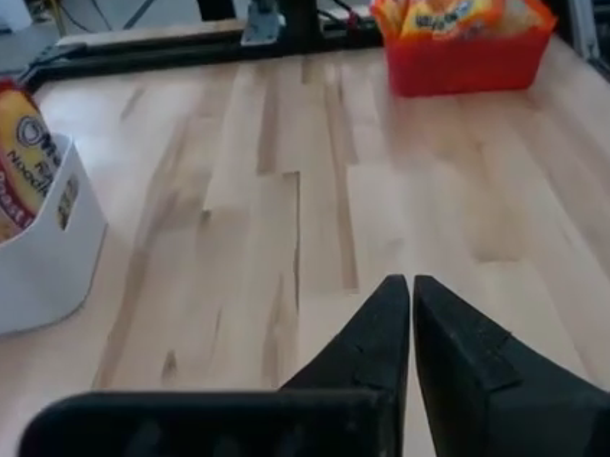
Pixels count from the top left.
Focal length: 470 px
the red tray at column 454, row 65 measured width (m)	0.060
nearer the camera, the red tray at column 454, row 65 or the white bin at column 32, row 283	white bin
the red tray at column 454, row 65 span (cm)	17.0
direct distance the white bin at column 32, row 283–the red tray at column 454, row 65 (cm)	44.1
